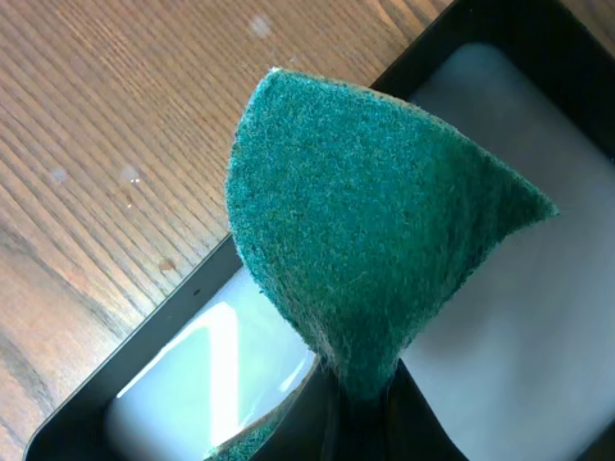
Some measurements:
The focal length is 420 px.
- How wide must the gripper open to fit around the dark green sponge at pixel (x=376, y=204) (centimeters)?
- About 5.7 centimeters
